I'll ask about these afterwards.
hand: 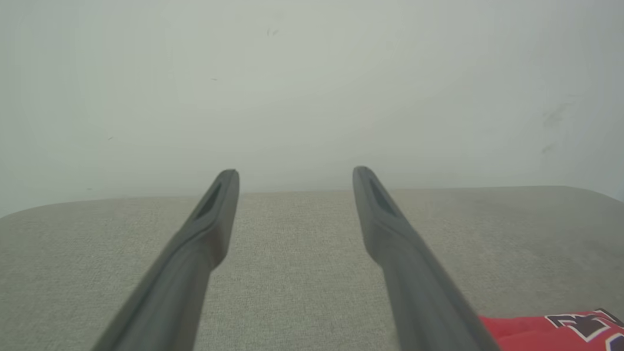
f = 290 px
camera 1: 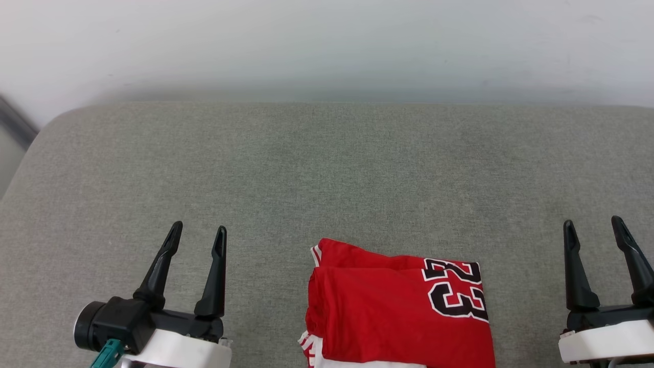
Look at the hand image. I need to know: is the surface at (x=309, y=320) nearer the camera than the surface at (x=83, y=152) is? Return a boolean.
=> True
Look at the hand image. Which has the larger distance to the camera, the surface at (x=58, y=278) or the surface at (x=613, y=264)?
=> The surface at (x=613, y=264)
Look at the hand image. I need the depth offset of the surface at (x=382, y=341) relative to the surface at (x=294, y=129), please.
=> Approx. -36.3 centimetres
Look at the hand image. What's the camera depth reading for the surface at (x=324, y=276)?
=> Approx. 31.0 centimetres
